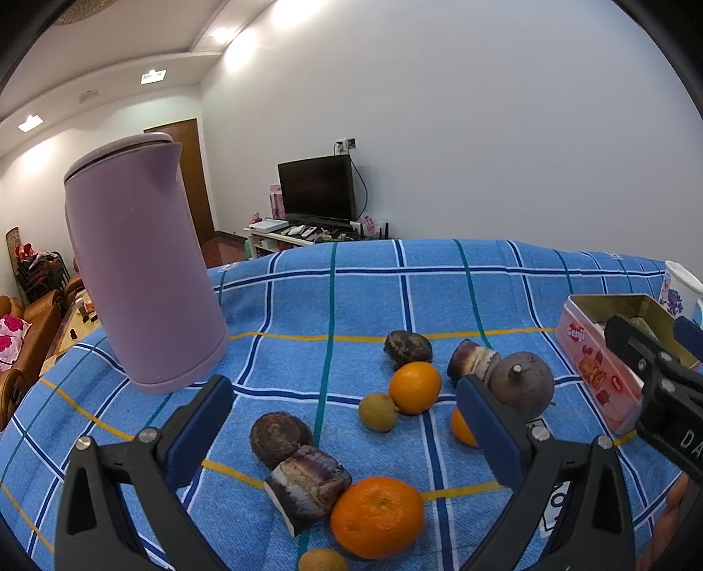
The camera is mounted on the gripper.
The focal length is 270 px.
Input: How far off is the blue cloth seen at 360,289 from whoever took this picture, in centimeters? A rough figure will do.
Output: 29 cm.
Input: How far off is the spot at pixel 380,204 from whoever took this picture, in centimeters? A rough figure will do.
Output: 164 cm.
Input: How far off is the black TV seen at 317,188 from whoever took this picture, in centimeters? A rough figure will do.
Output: 178 cm.
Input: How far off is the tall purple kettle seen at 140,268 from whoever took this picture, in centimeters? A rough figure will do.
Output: 17 cm.
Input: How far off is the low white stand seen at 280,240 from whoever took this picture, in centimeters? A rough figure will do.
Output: 200 cm.
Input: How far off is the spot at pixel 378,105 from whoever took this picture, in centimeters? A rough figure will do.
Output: 131 cm.
